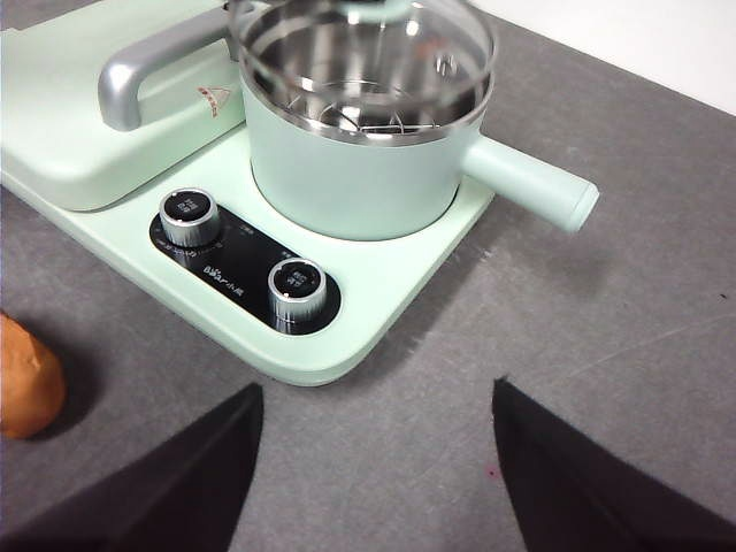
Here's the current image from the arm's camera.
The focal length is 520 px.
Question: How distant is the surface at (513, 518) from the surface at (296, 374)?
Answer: Straight line: 15.1 cm.

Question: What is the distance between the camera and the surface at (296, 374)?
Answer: About 28.5 cm.

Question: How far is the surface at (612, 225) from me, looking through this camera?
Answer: Maybe 46.1 cm.

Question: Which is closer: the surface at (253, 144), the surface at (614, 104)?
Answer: The surface at (253, 144) is closer.

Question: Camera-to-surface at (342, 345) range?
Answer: The camera is 29.4 cm from the surface at (342, 345).

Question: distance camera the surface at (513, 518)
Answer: 30.1 cm, roughly.

